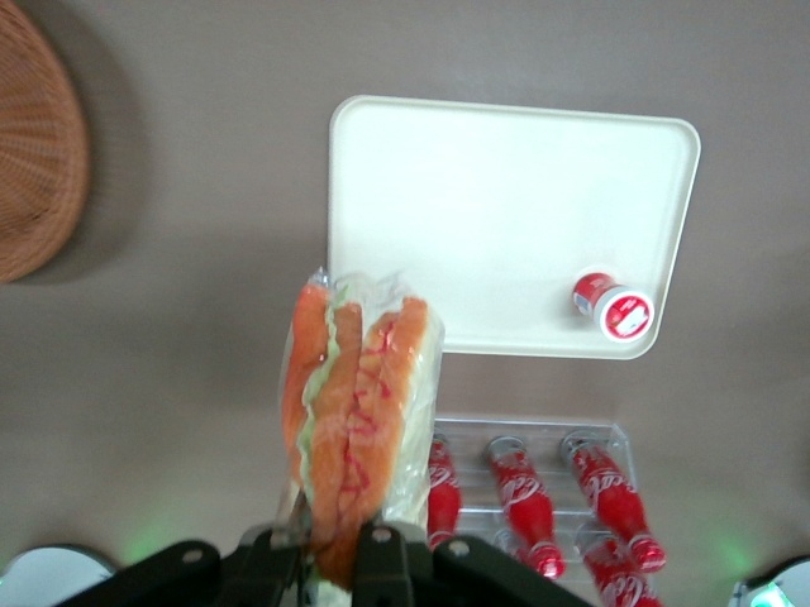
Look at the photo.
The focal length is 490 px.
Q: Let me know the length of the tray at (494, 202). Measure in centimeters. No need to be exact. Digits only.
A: 38
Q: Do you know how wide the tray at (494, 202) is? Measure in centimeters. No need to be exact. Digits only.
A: 26
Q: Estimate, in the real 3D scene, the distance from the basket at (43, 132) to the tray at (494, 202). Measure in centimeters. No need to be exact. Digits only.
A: 45
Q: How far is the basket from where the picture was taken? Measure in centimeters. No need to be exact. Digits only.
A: 47
